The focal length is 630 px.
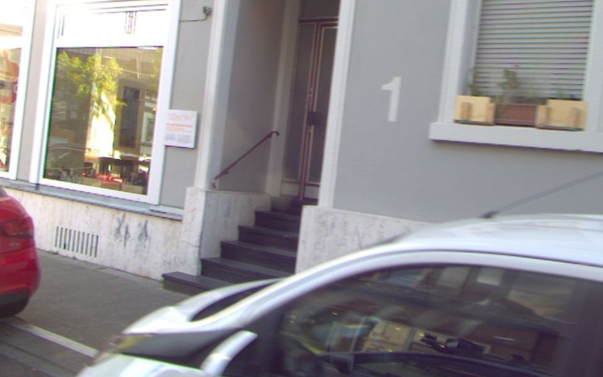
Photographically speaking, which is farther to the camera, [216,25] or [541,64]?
[216,25]

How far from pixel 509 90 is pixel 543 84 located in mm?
276

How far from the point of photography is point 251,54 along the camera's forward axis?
7323 millimetres

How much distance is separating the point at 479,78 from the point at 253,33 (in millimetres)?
3005

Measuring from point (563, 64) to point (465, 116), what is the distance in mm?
878

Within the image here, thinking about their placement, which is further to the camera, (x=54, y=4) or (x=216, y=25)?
(x=54, y=4)

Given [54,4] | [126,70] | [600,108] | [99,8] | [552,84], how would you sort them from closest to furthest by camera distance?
[600,108], [552,84], [99,8], [54,4], [126,70]

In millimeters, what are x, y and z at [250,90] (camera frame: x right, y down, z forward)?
(-582, -1102, 7401)

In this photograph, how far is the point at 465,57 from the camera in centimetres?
531

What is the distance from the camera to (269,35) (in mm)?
7582

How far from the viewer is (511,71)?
16.9ft

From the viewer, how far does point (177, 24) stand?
289 inches

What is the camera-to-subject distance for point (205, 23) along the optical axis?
23.4ft

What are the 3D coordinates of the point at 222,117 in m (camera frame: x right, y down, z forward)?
(-0.87, -0.76, 7.09)

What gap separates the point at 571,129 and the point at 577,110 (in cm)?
16

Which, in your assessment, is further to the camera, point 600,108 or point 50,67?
point 50,67

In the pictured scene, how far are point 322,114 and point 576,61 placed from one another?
345 centimetres

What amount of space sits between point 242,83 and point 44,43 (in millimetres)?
3247

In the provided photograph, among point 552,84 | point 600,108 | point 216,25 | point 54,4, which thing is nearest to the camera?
point 600,108

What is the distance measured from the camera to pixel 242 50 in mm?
7209

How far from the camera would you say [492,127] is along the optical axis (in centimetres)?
510

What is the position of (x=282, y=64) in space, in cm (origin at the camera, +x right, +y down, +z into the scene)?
(-22, -148, 778)

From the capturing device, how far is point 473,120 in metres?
5.23
